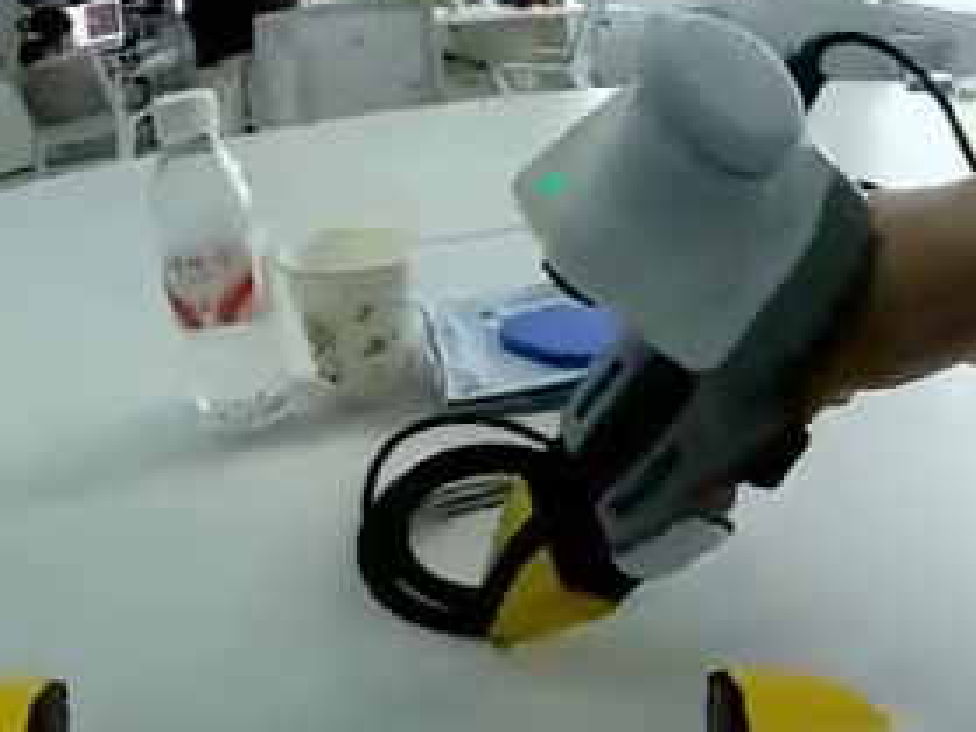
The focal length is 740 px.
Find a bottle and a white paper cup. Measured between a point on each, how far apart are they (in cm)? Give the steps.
Bottle: at (204, 208), depth ≈ 33.8 cm
White paper cup: at (344, 278), depth ≈ 36.0 cm
Offset in the image plane ≈ 7.3 cm
Depth offset = 36.0 - 33.8 = 2.2 cm
Distance = √(offset in the image plane² + depth offset²) = √(7.3² + 2.2²) = 7.6 cm
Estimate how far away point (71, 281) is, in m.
0.638
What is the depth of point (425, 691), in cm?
23.9
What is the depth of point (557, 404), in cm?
38.2
